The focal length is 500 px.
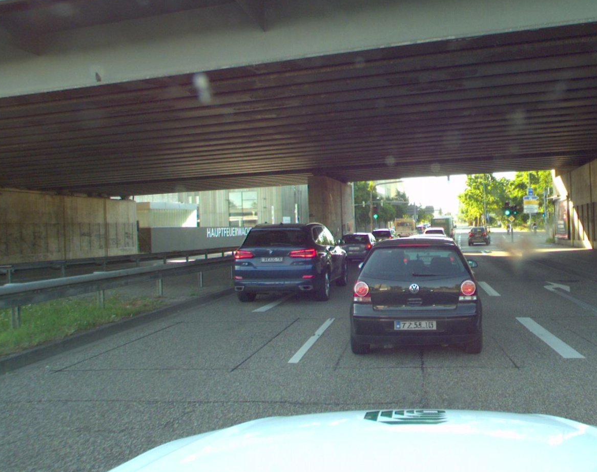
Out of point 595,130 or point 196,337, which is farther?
point 595,130

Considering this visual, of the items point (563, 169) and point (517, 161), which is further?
point (563, 169)

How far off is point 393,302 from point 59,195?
38.2 m

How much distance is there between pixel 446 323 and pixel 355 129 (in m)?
13.0

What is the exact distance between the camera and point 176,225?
53959 millimetres

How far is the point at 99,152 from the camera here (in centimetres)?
2222

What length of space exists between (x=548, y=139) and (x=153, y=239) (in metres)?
38.9

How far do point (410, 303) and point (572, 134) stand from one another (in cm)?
1669

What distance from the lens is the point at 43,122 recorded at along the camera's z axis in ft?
54.2

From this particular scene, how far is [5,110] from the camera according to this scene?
15.1m

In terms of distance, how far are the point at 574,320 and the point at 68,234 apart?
37.8 meters

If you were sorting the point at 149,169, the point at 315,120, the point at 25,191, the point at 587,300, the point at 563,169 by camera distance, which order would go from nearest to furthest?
the point at 587,300 < the point at 315,120 < the point at 149,169 < the point at 563,169 < the point at 25,191

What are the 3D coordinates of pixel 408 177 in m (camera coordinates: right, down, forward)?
(8.07, -4.22, 35.13)

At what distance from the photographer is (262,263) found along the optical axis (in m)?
10.4

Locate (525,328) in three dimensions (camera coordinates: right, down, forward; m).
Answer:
(3.41, 1.39, 7.02)

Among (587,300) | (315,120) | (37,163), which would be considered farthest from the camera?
(37,163)

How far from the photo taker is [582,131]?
57.8ft

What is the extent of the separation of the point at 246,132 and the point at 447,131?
23.9 ft

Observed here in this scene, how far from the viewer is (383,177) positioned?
3523cm

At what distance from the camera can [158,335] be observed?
322 inches

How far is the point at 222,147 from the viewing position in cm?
2109

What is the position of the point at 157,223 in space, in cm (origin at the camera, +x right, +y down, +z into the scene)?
(-1279, -124, 5086)

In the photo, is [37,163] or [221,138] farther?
[37,163]
